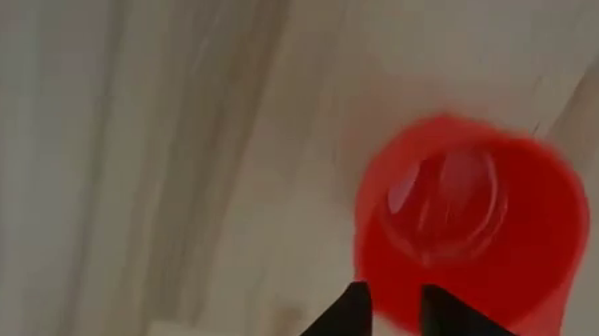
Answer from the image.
[request] For the red cup, what's the left/right correction for the gripper?
[reply] 3.3 cm to the right
[request] How far ahead, along the approach direction, is the red cup from the gripper fingers?
[reply] 7.0 cm
[request] How much do I need to move up or down, in my own frame, to center the gripper on the red cup?
[reply] 0.5 cm up
